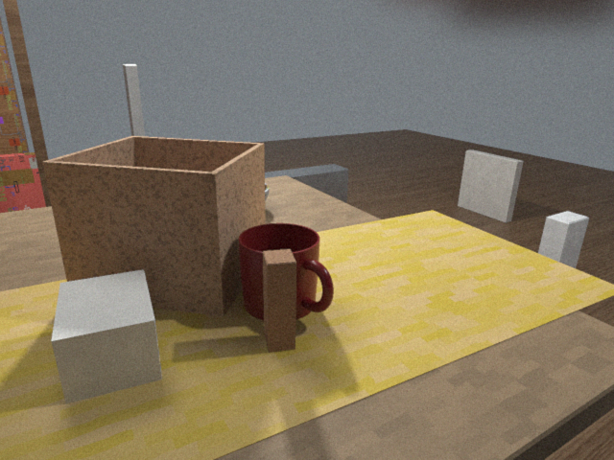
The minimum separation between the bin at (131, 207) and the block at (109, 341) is 2 cm.
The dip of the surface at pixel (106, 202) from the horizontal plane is 90 deg.
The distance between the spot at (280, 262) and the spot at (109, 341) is 13 cm.
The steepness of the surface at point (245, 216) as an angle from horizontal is 90 deg.
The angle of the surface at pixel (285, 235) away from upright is 1 deg.
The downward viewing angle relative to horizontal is 22 deg.
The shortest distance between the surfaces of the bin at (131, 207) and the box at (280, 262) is 5 cm.
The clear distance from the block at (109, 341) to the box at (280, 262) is 8 cm.
